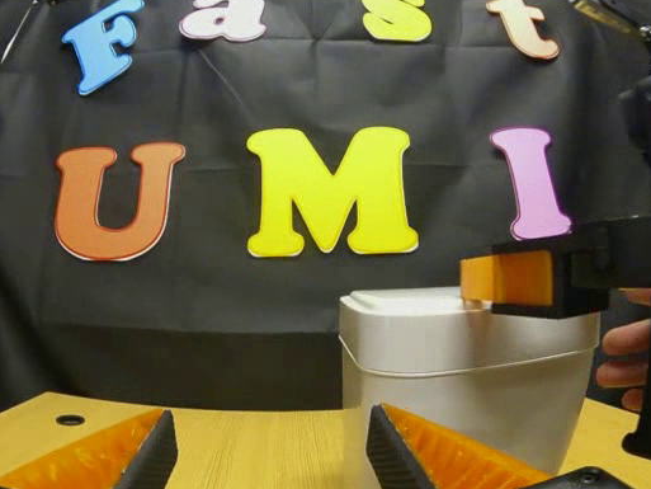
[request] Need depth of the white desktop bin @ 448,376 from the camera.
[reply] Roughly 23.9 centimetres.
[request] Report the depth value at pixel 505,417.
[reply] Roughly 24.0 centimetres.
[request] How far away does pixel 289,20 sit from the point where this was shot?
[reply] Roughly 86.7 centimetres.
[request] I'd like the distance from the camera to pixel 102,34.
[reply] Roughly 81.8 centimetres.
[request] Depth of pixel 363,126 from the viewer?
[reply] Roughly 83.4 centimetres.
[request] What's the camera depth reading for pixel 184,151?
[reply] Roughly 80.4 centimetres.
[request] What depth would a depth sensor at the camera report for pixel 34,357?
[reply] Roughly 67.5 centimetres.
